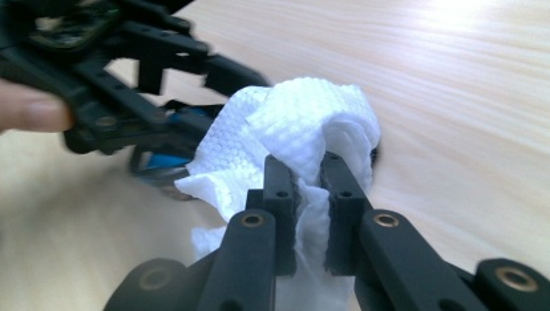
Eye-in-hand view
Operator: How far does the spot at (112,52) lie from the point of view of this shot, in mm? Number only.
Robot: 162
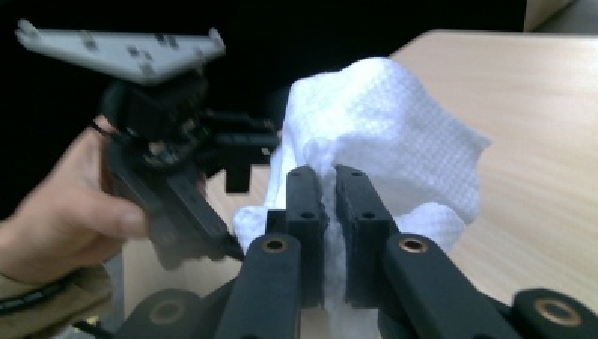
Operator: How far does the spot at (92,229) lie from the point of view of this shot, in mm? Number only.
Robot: 185
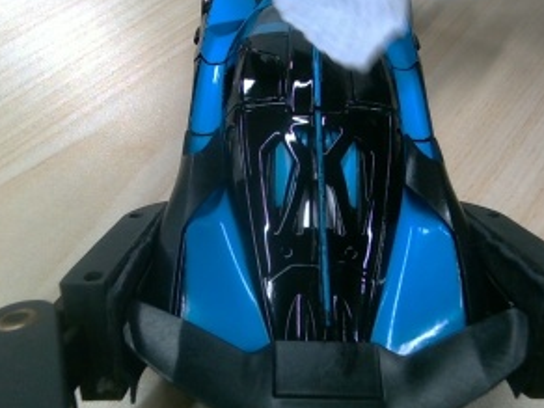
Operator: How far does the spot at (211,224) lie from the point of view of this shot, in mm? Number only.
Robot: 81
